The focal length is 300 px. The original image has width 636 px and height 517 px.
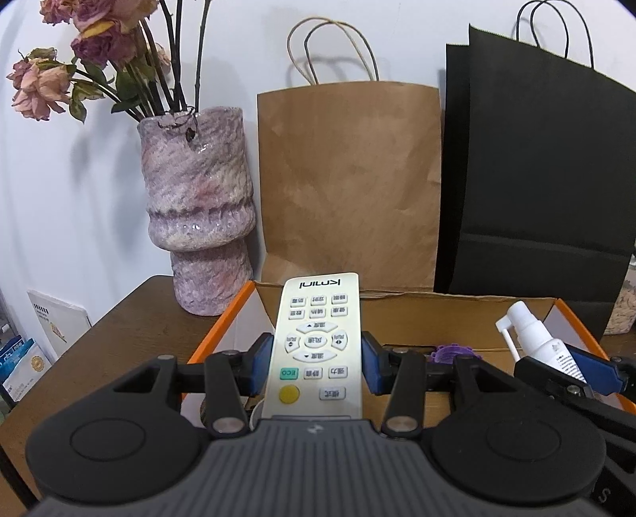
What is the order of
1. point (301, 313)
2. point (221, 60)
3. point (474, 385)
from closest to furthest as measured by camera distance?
point (474, 385)
point (301, 313)
point (221, 60)

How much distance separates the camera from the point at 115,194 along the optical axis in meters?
0.440

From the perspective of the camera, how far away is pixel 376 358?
0.364ft

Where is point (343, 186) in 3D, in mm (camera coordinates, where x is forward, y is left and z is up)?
(300, -27, 82)

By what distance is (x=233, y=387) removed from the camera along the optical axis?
7.6 cm

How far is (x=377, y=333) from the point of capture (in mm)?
293

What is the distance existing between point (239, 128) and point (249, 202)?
3.49 inches

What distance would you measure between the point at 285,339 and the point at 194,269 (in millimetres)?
221

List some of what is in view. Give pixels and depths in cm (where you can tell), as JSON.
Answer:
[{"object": "purple ridged lid", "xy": [452, 352]}, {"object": "open cardboard box", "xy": [445, 310], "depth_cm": 26.8}, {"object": "bottle", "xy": [534, 337], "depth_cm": 13.2}, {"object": "brown paper bag", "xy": [349, 183], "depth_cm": 29.7}, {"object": "white remote control", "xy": [318, 346], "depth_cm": 14.1}, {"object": "mottled pink vase", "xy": [197, 210], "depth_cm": 28.4}]

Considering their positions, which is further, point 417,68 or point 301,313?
point 417,68

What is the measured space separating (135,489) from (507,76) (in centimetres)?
33.2

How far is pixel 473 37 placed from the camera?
17.8 centimetres

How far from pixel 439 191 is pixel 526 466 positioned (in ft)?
0.931

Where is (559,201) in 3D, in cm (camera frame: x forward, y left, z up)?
(21.6, -24.0, 6.3)

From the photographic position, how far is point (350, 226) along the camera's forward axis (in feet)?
1.016

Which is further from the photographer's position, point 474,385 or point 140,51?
point 140,51

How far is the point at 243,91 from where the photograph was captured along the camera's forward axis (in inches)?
13.10

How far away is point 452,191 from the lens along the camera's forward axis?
0.870 feet
